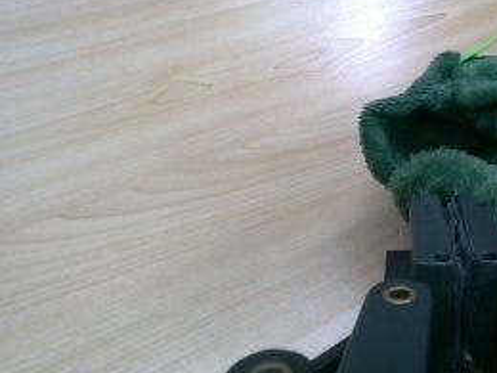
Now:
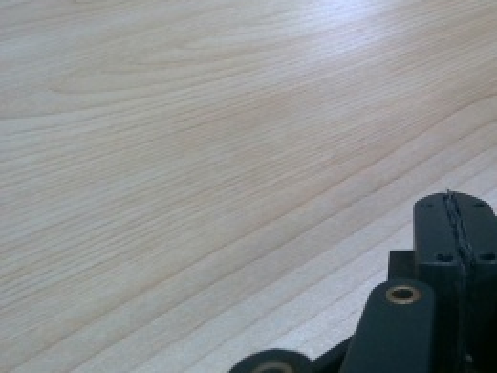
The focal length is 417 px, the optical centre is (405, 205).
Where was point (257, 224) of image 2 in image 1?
[311, 325]
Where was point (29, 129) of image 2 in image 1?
[115, 227]
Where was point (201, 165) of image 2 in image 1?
[262, 265]
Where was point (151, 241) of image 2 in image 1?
[219, 340]
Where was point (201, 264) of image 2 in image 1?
hidden
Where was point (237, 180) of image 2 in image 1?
[294, 281]
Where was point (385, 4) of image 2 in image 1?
hidden
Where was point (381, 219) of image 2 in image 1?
hidden
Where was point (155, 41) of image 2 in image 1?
[222, 140]
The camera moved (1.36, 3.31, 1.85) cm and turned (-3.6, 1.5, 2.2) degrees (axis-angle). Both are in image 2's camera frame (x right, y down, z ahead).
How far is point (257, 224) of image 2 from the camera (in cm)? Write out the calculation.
Match in image 1: (311, 325)
Lens distortion: small
Corrected for the turn = (311, 325) rotated by (3.6, -1.5, -2.2) degrees = (305, 301)
Disparity in y = 301 − 224 = 77 px
Pixels from centre = 301 − 205 = 96 px
Depth = (focal length × move down − pixels from centre × move ahead) ÷ disparity = (417 × 3.31 − 96 × 1.85) ÷ 77 = (1380.27 − 177.6) ÷ 77 = 1202.67 ÷ 77 = 15.6 cm
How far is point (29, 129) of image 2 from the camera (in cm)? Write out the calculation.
Match in image 1: (115, 227)
Lens distortion: small
Corrected for the turn = (115, 227) rotated by (3.6, -1.5, -2.2) degrees = (100, 212)
Disparity in y = 212 − 129 = 83 px
Pixels from centre = 212 − 205 = 7 px
Depth = (focal length × move down − pixels from centre × move ahead) ÷ disparity = (417 × 3.31 − 7 × 1.85) ÷ 83 = (1380.27 − 12.95) ÷ 83 = 1367.32 ÷ 83 = 16.5 cm
